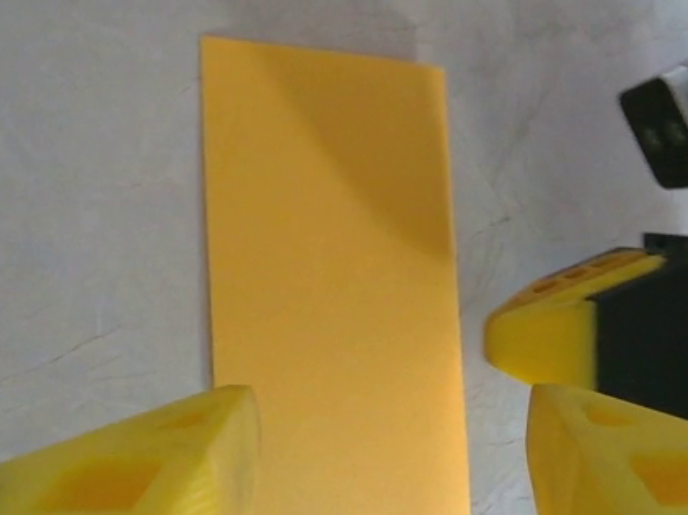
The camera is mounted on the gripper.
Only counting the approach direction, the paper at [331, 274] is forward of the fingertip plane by 9.9 cm.
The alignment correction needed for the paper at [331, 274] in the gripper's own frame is 1.8 cm to the left and 4.2 cm down.
